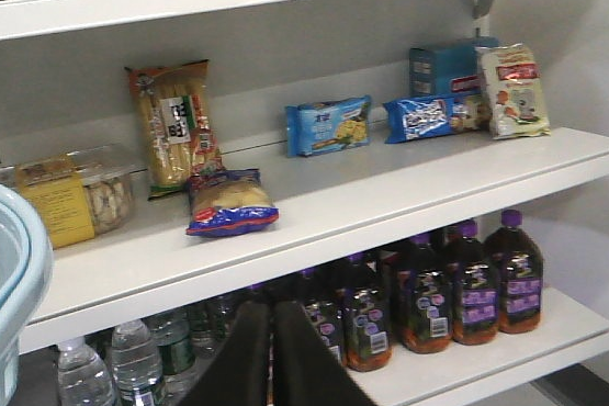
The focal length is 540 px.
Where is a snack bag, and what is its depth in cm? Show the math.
Position in the image: (512, 87)
Opposite edges: (505, 46), (521, 136)
Size in pixels = √((521 − 505)² + (136 − 46)²) = 91 px
Actual size ≈ 15.8 cm
Distance from the camera = focal length × actual size / size in pixels = 540 × 15.8 / 91 = 93.8 cm
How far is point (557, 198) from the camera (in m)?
1.184
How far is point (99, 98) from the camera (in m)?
0.857
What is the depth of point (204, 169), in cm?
85.4
